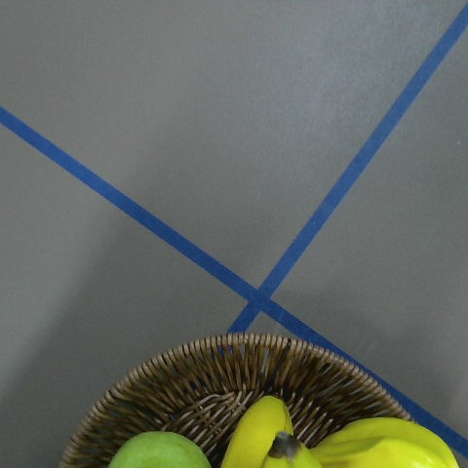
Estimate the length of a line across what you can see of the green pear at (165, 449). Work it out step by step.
Actual size ~ 4.8 cm
Edge pixels: (119, 449), (200, 449)
Size in pixels = 200 - 119 = 81 px
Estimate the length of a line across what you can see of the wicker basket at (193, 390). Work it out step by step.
Actual size ~ 17.0 cm
Edge pixels: (76, 431), (360, 370)
Size in pixels = sqrt((360 - 76)**2 + (431 - 370)**2) = 290 px
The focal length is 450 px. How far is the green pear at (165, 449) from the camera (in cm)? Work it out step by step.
Depth = focal length * actual size / size in pixels = 450 * 4.8 / 81 = 26.7 cm
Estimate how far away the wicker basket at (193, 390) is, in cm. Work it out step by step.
Depth = focal length * actual size / size in pixels = 450 * 17.0 / 290 = 26.4 cm
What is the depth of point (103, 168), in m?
0.319
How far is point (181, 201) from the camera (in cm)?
31.5
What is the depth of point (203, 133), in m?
0.318
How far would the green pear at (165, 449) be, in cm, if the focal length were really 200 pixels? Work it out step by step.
Depth = focal length * actual size / size in pixels = 200 * 4.8 / 81 = 11.9 cm
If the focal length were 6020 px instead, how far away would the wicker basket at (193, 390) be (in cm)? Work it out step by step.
Depth = focal length * actual size / size in pixels = 6020 * 17.0 / 290 = 352.9 cm
